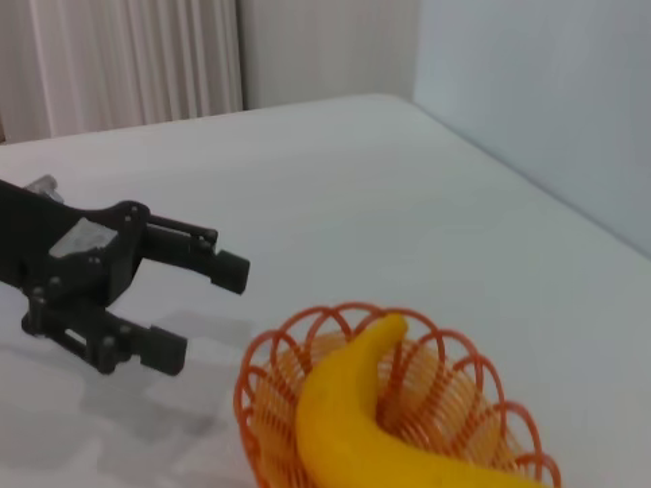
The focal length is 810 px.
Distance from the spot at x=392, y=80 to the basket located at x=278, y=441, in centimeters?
62.2 centimetres
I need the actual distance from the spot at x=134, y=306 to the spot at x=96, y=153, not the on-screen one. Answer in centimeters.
25.0 centimetres
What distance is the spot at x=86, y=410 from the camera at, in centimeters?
42.4 centimetres
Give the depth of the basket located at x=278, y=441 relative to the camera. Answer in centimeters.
36.9 centimetres
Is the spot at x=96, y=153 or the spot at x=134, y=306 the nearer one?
the spot at x=134, y=306
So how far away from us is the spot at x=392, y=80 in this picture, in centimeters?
91.9 centimetres
